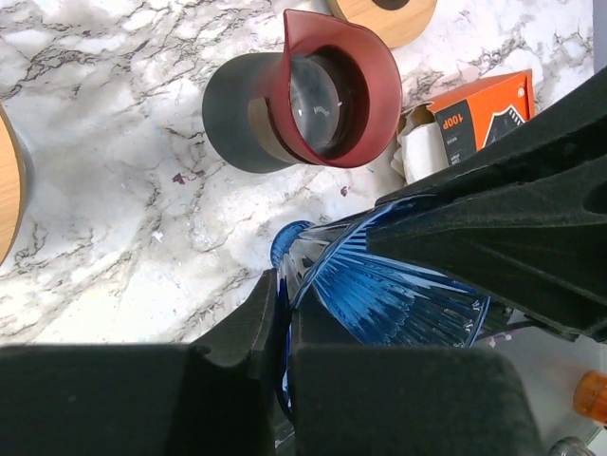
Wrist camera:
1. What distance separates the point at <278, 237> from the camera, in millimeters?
Somewhere near 190 millimeters.
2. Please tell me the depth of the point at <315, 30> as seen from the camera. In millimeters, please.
Approximately 185 millimeters.
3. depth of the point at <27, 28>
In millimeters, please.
Estimated at 225 millimeters.
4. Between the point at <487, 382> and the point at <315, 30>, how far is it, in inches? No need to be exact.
Straight line: 8 inches.
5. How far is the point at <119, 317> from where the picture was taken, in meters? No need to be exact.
It's about 0.28 meters away.
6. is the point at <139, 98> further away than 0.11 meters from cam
yes
